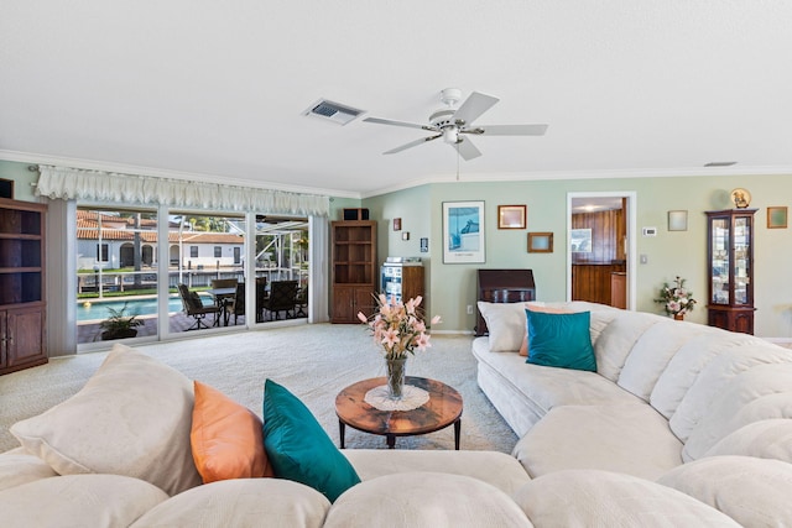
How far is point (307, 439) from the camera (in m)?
1.00
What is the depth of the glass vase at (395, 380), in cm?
212.1
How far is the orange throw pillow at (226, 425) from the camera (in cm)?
96.2
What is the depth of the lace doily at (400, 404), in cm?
211.3
